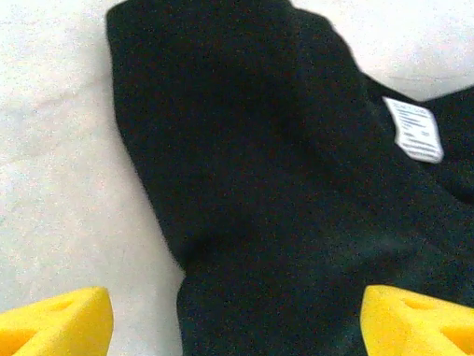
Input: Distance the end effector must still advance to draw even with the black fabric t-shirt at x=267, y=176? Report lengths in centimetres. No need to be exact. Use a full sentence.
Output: The black fabric t-shirt at x=267, y=176 lies ahead of the gripper tips, along the gripper axis, by 5 centimetres.
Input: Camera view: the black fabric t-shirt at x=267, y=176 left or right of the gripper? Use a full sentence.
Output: To reach the black fabric t-shirt at x=267, y=176, the hand has to go right.
